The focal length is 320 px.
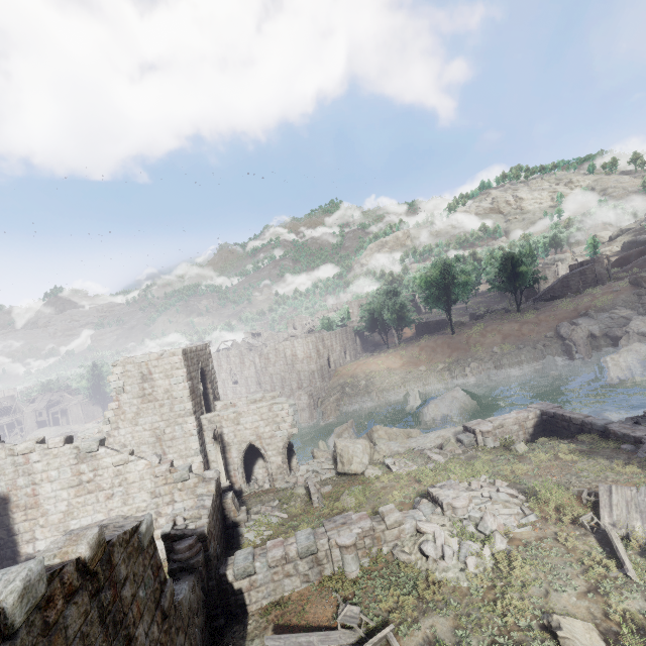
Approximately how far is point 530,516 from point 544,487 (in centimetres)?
174

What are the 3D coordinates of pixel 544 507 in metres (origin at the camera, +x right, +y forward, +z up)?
(8.28, 12.07, -6.88)

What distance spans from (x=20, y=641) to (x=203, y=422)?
59.7 ft

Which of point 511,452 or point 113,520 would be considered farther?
point 511,452

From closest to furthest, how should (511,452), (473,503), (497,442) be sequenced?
1. (473,503)
2. (511,452)
3. (497,442)

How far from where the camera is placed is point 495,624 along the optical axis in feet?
28.9

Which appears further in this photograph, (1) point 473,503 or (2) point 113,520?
(1) point 473,503

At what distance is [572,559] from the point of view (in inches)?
397

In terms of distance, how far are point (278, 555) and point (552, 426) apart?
689 inches

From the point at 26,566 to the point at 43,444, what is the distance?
13948 mm

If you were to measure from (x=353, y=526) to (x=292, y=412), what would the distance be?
32.1ft

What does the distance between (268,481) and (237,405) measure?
584cm

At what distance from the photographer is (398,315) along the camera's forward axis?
185ft

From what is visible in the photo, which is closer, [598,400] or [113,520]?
[113,520]

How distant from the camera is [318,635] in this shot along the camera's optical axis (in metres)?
9.19

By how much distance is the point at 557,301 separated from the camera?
163ft

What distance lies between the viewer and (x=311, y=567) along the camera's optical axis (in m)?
11.8

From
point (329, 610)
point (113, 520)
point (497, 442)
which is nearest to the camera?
point (113, 520)

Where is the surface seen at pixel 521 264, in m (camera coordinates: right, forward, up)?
(30.05, 48.94, 8.79)

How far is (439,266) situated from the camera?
5016 cm

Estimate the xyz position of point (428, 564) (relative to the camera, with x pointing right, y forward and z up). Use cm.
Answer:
(364, 1113, -833)

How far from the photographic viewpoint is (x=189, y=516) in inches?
461

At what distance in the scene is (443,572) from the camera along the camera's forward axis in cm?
1069
